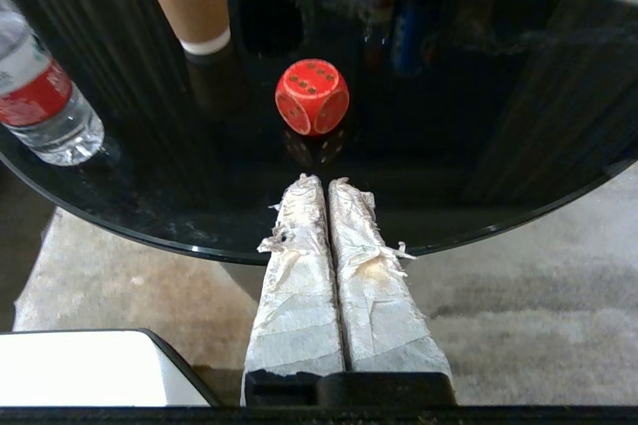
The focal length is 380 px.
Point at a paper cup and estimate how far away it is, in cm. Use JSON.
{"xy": [198, 26], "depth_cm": 39.8}
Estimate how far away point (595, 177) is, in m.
0.309
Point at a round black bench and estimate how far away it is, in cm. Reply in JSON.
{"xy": [503, 177], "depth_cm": 31.8}
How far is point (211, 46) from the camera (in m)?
0.423
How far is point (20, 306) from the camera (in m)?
0.775
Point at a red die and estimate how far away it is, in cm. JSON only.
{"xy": [312, 96], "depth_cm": 31.5}
